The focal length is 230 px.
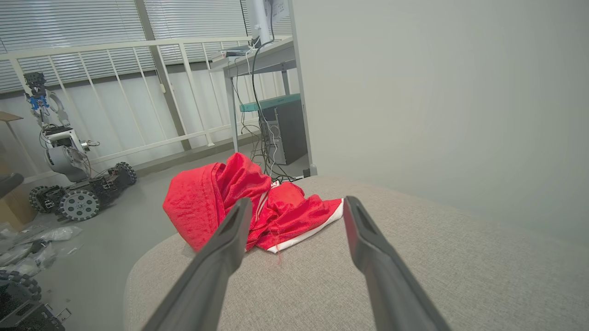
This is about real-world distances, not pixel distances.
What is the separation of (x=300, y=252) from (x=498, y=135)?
51.1 centimetres

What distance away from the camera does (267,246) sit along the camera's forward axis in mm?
319

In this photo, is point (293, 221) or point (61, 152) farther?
point (61, 152)

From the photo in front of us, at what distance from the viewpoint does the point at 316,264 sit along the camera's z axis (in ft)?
0.931

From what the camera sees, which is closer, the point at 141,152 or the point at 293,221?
the point at 293,221

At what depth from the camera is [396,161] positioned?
696 mm

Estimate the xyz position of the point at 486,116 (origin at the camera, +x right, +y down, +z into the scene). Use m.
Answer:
(0.423, -0.148, 0.487)

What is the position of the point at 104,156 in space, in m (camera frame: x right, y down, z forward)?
(-1.428, -0.210, 1.675)

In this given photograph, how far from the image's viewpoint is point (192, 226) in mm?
325

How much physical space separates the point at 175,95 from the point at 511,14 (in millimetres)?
2008

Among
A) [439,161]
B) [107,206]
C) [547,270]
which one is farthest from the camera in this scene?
[107,206]

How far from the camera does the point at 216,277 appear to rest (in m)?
0.069

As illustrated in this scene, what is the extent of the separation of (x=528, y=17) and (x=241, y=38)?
2.073 m

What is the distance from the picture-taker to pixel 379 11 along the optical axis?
57.0 centimetres

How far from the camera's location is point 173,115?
6.048ft

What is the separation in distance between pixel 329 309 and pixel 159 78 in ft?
6.736

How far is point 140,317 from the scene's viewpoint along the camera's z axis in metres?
0.274

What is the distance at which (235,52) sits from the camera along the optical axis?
1.219 m

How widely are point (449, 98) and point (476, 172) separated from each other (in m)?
0.190

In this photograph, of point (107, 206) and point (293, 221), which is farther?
point (107, 206)

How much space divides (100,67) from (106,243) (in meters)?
1.244

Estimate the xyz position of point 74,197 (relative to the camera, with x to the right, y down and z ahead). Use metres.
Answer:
(-1.205, 0.077, 1.210)

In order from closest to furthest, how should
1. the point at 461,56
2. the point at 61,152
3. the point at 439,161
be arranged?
the point at 461,56, the point at 439,161, the point at 61,152
